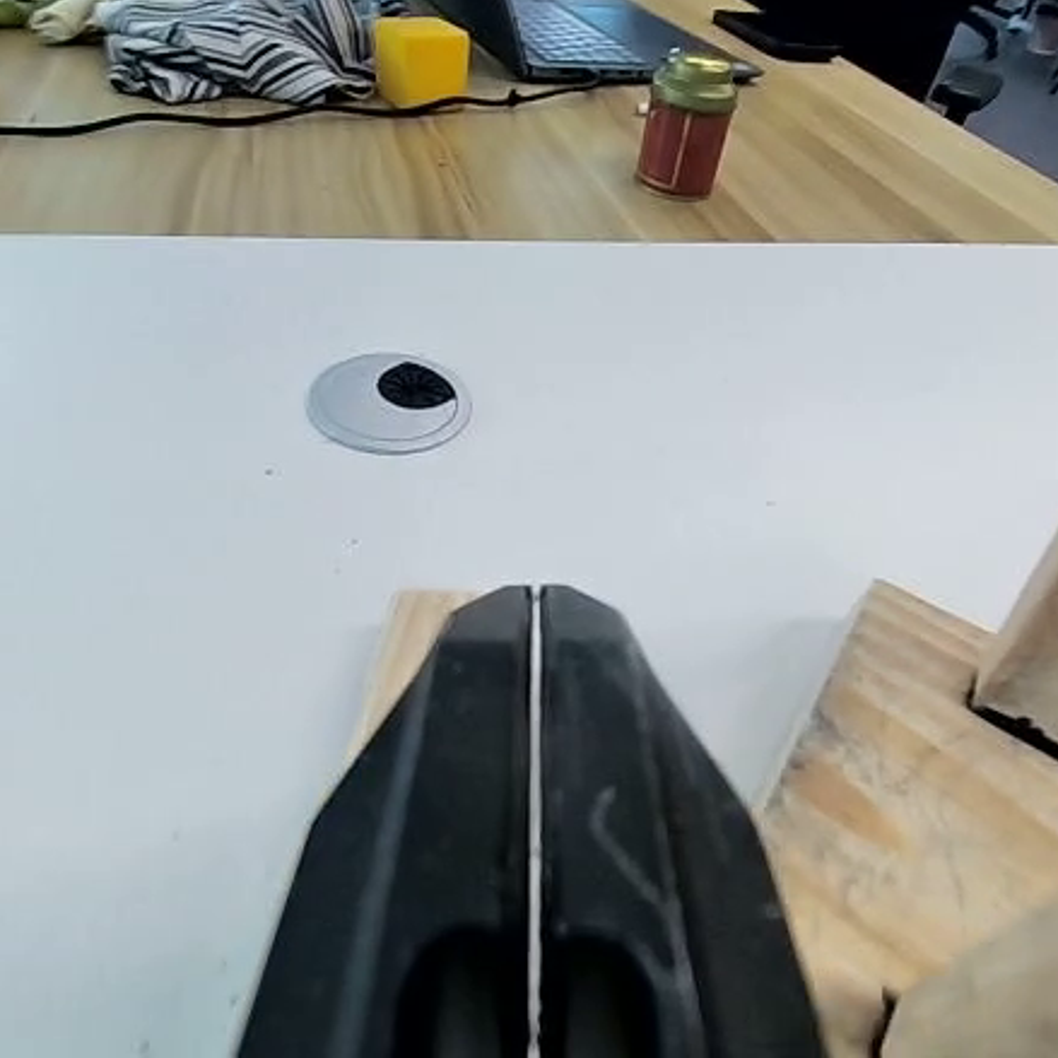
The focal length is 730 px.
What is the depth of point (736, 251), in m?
0.389
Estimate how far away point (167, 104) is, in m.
0.474
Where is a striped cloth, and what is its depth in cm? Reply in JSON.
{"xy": [232, 22], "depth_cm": 47.4}
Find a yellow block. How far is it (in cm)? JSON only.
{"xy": [422, 56], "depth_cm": 49.3}
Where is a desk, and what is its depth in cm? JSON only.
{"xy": [451, 167], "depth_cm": 46.0}
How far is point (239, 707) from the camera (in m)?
0.182
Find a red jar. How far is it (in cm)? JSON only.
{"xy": [685, 121], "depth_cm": 43.9}
